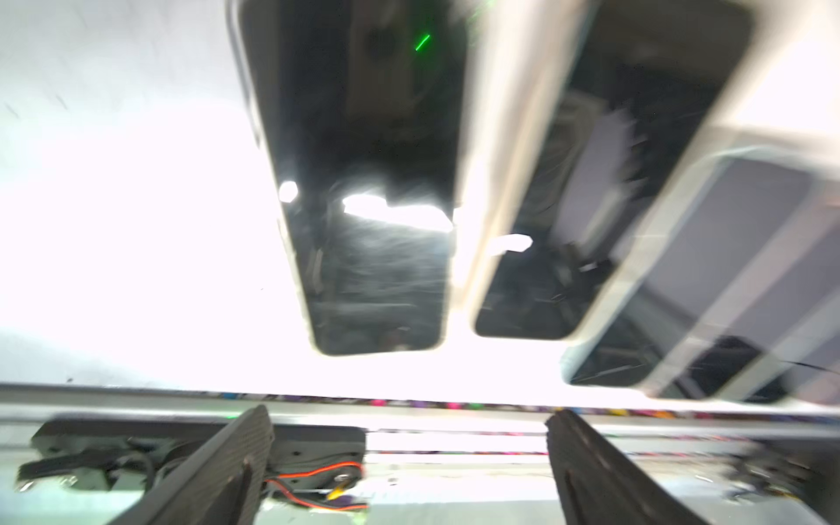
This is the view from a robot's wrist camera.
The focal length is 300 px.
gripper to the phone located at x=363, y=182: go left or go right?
left
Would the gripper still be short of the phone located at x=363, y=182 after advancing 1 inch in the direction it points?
yes
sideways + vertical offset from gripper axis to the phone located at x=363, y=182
0.020 m left, 0.060 m up
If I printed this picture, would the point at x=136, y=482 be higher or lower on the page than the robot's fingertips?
lower
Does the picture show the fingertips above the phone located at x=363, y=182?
no
